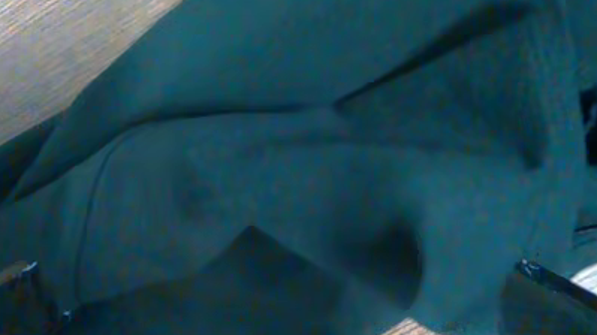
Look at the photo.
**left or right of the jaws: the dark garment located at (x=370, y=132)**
Right.

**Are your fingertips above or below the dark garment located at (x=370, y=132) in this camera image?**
Below.

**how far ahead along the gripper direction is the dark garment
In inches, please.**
3.1 inches.

